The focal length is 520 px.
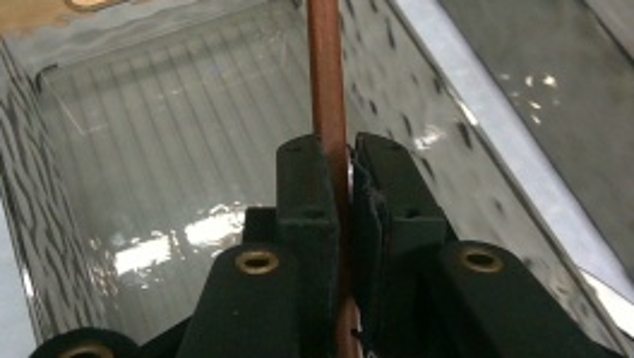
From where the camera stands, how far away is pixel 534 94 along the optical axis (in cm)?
25.9

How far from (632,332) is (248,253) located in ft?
0.690

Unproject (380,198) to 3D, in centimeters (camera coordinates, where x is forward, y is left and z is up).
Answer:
(8.6, -1.0, -0.3)

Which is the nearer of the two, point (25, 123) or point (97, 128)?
point (25, 123)

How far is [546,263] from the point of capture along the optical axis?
0.576 feet

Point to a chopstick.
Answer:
(325, 54)

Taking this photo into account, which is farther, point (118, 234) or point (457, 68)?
point (457, 68)

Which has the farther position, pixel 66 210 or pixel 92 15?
pixel 92 15

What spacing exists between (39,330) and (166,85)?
0.155 meters

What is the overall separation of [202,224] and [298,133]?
66 millimetres

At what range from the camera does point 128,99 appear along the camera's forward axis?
261 mm

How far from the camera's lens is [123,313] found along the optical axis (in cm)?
21.9

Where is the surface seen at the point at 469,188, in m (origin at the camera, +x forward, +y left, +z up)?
(0.201, -0.057, -0.003)

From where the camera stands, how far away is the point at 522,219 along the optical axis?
178mm

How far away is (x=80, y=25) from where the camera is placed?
0.824 feet

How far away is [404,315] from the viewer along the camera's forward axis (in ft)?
0.273

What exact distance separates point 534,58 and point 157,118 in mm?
185

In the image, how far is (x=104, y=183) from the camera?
242 millimetres
